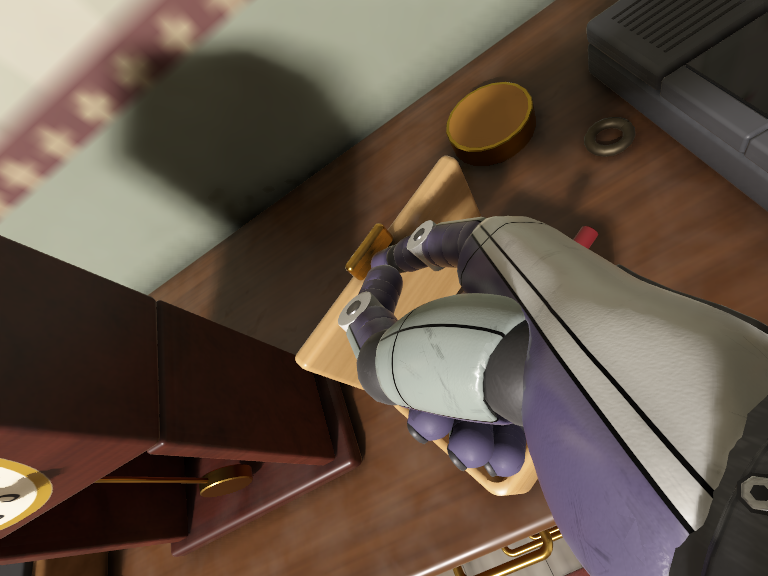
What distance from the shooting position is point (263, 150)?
1.711 feet

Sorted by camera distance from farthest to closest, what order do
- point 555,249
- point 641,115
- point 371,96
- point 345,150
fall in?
point 345,150 > point 371,96 > point 641,115 > point 555,249

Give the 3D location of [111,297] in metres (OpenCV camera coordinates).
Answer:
(-0.159, 0.006, 0.238)

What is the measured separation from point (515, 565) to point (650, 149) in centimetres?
41.2

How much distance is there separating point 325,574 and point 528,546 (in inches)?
15.13

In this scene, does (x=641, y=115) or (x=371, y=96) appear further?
(x=371, y=96)

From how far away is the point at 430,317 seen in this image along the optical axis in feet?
0.310

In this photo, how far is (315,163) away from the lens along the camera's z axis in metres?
0.563

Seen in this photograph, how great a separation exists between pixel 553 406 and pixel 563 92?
0.448 meters

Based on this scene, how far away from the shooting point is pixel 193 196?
53.9 centimetres

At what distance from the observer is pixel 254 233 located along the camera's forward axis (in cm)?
56.3

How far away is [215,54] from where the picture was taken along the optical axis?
16.54 inches

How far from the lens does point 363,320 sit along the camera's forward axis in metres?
0.137

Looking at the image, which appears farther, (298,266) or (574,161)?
(298,266)

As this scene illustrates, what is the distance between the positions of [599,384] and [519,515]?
0.936 feet

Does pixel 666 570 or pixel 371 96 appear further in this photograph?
pixel 371 96

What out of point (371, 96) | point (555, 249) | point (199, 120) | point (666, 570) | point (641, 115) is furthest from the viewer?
point (371, 96)

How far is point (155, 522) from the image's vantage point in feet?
1.214

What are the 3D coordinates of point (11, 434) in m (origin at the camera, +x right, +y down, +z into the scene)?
(-0.150, 0.059, 0.164)

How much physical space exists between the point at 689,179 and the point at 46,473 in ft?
1.535

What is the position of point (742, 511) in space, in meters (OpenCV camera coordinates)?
(0.036, 0.022, 0.041)

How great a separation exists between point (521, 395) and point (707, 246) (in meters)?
0.319

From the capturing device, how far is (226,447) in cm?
25.3
